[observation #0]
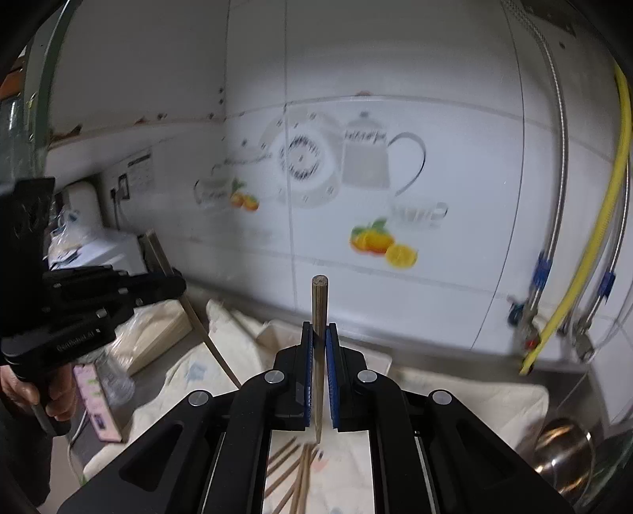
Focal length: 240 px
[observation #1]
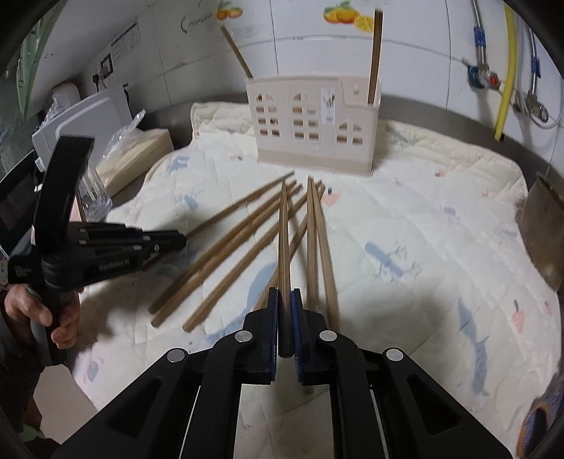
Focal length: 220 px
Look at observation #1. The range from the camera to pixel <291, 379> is 11.7 cm.
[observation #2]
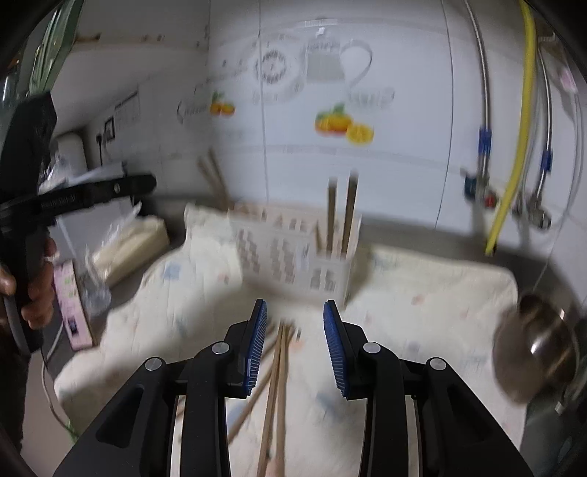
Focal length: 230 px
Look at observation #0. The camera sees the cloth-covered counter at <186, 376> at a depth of 39.4 cm.
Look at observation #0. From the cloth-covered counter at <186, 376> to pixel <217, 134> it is 44.9 cm.
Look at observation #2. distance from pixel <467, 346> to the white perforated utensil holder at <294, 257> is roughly 29.8 cm
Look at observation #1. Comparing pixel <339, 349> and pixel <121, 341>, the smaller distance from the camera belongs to pixel <339, 349>.
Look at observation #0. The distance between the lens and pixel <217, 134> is 34.4 cm.
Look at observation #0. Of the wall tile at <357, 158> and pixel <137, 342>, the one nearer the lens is the wall tile at <357, 158>.
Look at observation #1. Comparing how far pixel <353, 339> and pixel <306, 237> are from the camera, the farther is pixel <306, 237>.
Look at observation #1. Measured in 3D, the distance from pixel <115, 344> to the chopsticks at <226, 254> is 13.9 cm.
